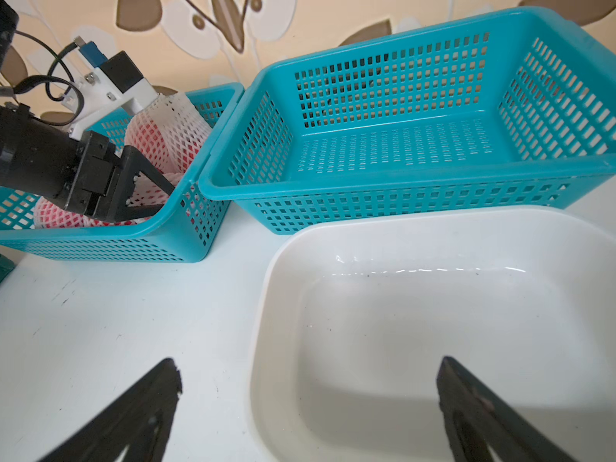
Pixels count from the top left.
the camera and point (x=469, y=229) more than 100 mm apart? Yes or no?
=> Yes
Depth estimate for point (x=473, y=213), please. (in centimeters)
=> 20.2 cm
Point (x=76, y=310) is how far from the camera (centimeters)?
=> 32.8 cm
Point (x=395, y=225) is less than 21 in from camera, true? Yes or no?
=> Yes
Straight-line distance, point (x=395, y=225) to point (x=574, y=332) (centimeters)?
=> 14.5 cm
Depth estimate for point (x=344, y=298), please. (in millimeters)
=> 252 mm
